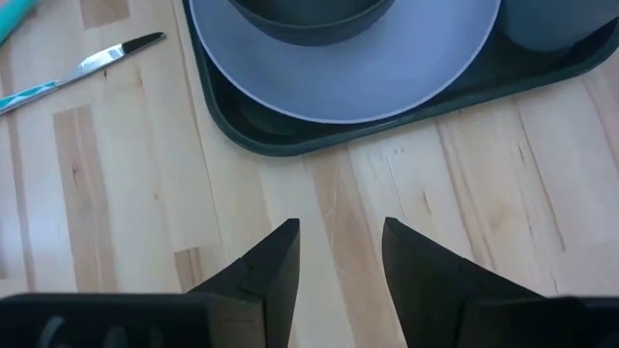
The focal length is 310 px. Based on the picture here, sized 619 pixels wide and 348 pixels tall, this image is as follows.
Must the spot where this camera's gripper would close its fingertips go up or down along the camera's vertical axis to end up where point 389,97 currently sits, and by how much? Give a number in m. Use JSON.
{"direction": "up", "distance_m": 0.083}

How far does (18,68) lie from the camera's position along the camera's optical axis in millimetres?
296

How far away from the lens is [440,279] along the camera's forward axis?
0.066 meters

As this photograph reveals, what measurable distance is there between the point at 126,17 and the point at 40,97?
109 millimetres

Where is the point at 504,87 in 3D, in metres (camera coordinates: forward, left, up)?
(0.250, -0.156, 0.071)

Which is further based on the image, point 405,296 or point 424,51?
point 424,51

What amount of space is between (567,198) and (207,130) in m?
0.308

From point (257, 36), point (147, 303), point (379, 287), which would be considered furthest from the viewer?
point (257, 36)

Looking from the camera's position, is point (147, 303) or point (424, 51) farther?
point (424, 51)

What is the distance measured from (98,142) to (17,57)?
0.122 meters

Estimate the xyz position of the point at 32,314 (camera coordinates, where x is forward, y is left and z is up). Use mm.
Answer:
(35, 31, -16)

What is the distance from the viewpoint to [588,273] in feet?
0.806

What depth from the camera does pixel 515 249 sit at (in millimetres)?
251

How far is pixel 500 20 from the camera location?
26.6cm

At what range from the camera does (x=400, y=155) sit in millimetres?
265

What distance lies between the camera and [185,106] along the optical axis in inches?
11.10

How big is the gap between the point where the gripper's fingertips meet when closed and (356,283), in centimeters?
16.3

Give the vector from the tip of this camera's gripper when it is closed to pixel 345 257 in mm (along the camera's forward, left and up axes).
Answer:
(148, -18, -49)

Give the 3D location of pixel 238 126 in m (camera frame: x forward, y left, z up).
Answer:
(0.262, 0.060, 0.042)

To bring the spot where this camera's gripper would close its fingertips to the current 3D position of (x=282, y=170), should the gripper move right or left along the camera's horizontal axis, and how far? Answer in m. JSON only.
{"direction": "left", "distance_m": 0.034}

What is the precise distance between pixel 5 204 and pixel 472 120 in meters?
0.420

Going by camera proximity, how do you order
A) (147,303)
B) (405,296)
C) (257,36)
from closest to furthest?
1. (147,303)
2. (405,296)
3. (257,36)

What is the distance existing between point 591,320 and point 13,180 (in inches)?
15.39

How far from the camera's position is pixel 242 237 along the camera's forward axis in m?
0.264

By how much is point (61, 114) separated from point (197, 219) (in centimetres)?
16.6

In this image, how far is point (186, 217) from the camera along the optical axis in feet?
0.883

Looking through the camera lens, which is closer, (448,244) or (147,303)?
(147,303)
